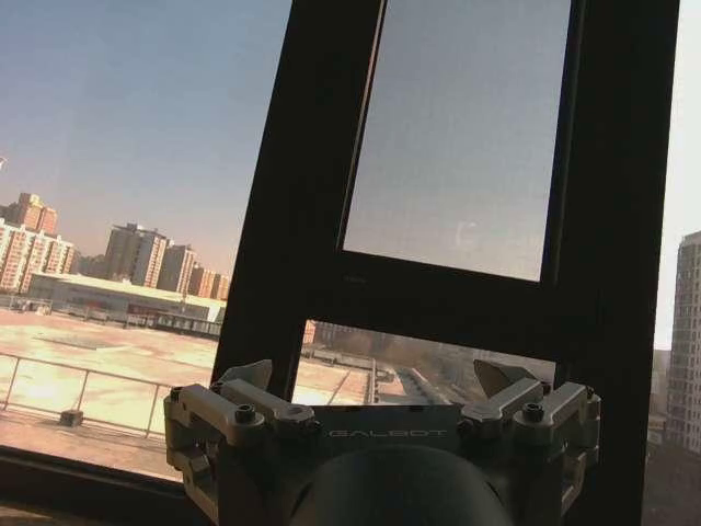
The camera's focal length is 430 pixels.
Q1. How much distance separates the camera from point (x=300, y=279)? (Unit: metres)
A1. About 0.970 m.

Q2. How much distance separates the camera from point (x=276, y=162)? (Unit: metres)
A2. About 0.999 m.

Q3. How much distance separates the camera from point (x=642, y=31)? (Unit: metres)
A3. About 0.966 m.

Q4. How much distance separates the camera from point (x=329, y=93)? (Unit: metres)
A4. About 1.024 m.

